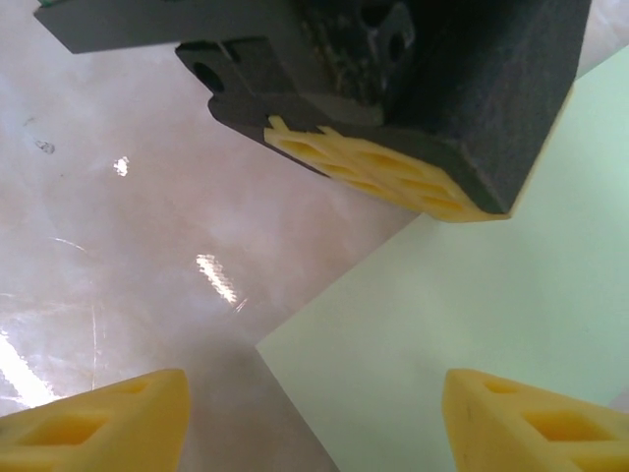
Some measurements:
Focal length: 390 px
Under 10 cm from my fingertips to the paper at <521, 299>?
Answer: yes
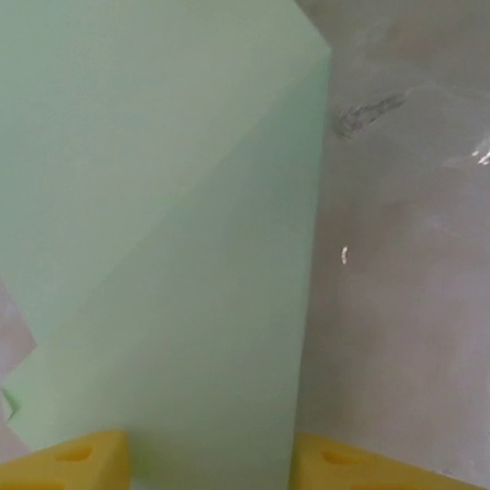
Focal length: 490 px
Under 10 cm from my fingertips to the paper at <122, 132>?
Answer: yes
